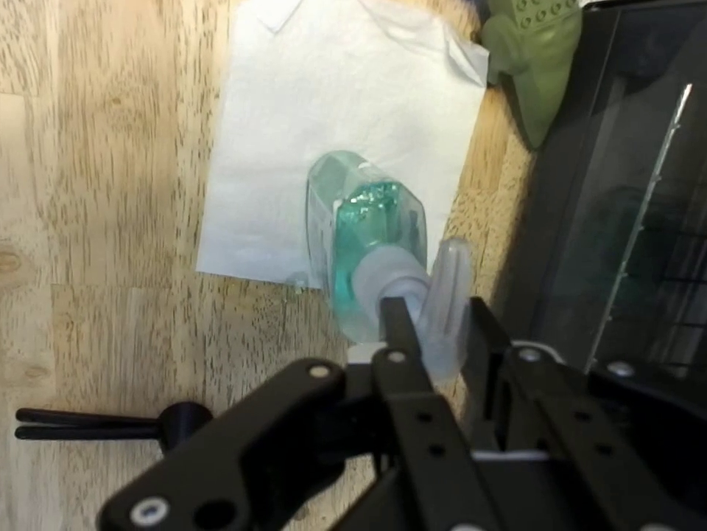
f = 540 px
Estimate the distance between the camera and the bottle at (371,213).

0.202 m

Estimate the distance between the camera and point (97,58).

0.265 m

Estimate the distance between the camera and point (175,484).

0.086 m

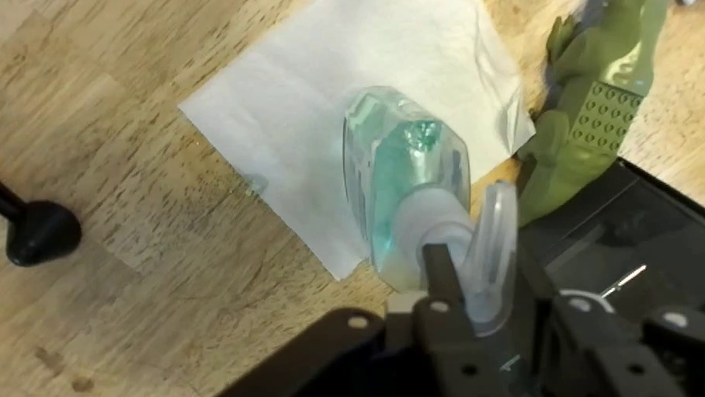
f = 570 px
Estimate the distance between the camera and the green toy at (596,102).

0.292 m

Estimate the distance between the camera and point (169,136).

0.320 m

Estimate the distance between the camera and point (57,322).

0.354 m

